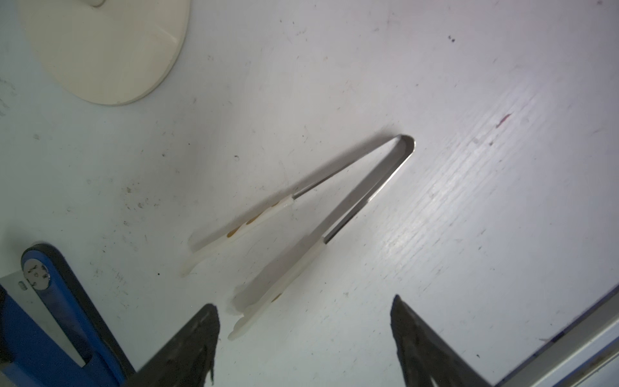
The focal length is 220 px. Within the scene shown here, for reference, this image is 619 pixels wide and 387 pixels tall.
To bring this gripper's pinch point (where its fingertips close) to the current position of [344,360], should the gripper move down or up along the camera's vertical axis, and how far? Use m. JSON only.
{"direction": "down", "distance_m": 0.075}

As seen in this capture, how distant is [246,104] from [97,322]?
23.0cm

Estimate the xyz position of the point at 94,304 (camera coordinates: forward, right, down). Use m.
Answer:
(0.201, -0.196, 0.099)

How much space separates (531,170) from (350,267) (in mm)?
125

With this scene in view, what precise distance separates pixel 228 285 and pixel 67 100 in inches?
7.44

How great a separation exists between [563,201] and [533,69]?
0.076 m

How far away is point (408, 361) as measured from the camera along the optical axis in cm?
8.2

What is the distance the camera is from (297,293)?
0.552 ft

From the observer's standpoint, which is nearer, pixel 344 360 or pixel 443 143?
pixel 443 143

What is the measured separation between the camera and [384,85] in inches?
5.35

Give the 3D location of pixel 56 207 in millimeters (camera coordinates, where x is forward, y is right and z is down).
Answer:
(191, -220, 14)

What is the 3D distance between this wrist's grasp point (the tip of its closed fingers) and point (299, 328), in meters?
0.094

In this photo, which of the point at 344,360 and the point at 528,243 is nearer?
the point at 528,243

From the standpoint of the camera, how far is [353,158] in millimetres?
146

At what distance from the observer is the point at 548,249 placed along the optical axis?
13.7 cm

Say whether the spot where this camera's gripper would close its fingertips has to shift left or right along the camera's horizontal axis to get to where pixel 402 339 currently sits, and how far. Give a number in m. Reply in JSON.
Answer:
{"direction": "right", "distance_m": 0.038}

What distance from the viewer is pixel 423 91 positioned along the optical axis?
0.133 meters

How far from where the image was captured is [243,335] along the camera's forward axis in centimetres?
18.2

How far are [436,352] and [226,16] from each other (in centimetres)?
19.6

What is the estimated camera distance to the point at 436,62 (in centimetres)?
13.0

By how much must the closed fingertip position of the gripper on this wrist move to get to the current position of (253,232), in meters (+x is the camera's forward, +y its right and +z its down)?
(0.071, -0.040, -0.020)

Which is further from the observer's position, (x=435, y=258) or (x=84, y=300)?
(x=84, y=300)

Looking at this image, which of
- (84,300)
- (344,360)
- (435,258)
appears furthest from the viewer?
(84,300)

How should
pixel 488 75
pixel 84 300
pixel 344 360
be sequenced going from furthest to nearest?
pixel 84 300, pixel 344 360, pixel 488 75

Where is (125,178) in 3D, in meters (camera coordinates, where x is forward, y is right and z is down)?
(0.175, -0.146, -0.009)

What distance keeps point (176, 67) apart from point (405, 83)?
15.6 cm

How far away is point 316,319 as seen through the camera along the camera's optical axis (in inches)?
6.67
